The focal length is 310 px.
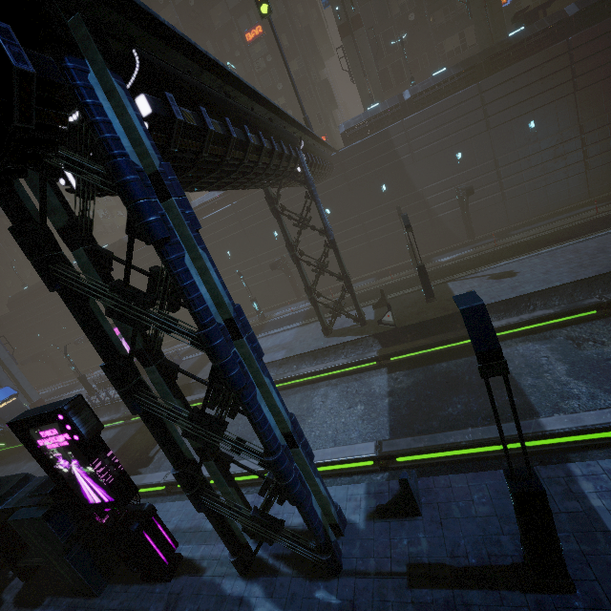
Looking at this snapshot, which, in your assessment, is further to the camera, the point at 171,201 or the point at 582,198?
the point at 582,198

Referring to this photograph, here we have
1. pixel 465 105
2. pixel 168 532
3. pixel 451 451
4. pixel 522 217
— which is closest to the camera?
pixel 168 532

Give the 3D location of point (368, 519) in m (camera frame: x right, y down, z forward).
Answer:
(1.67, 5.72, 8.16)

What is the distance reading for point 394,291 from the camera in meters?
23.5

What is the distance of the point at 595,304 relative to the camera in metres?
13.3

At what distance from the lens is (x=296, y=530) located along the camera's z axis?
870 centimetres

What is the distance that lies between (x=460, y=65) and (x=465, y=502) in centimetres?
3109

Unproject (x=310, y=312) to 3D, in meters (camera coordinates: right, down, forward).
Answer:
(0.47, 0.64, 27.17)

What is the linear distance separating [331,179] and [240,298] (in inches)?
663

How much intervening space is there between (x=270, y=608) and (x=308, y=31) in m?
50.3

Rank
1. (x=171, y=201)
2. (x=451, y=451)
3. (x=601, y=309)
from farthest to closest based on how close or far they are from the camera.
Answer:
1. (x=601, y=309)
2. (x=451, y=451)
3. (x=171, y=201)

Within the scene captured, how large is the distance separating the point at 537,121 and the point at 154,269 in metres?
31.5

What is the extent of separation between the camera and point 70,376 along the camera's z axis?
45562 millimetres

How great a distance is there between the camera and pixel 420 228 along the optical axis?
29047 mm

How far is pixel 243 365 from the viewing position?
6.09m

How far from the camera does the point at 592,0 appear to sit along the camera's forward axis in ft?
71.5

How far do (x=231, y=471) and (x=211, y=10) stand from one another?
48515 mm

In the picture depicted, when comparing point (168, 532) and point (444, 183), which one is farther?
point (444, 183)

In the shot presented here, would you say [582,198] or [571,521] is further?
[582,198]

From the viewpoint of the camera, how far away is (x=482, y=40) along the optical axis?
1044 inches

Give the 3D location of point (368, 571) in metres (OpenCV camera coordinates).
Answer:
(1.47, 6.14, 7.05)

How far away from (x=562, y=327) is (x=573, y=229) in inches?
451

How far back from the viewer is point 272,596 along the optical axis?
24.2 feet
